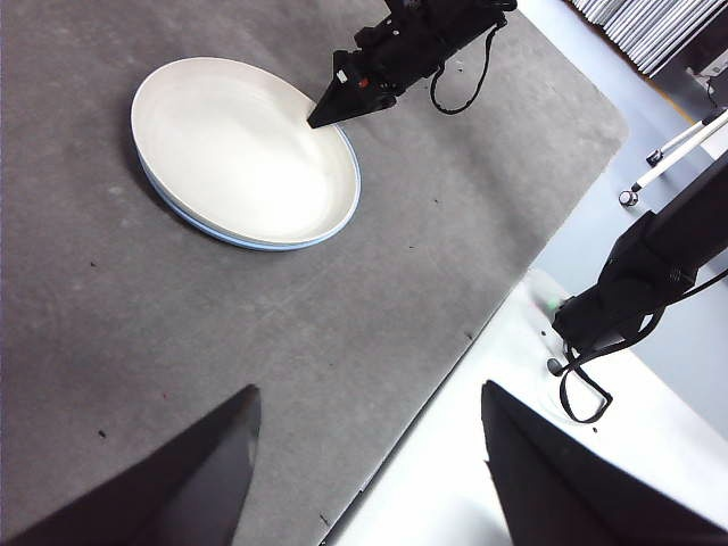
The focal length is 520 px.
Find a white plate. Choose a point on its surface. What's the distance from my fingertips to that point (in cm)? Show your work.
Where the fingertips would meet: at (376, 397), depth ≈ 12.3 cm
White plate: at (231, 152), depth ≈ 47.9 cm
Ahead = object depth − fingertip depth = 47.9 − 12.3 = 35.6 cm
Right of the fingertips ≈ -13.1 cm
Down from the fingertips ≈ -14.1 cm
Total distance = √(ahead² + right² + down²) = √(35.6² + (-13.1)² + (-14.1)²) = 40.5 cm
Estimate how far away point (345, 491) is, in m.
0.380
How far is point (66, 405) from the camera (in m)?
0.327
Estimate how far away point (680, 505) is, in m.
0.071
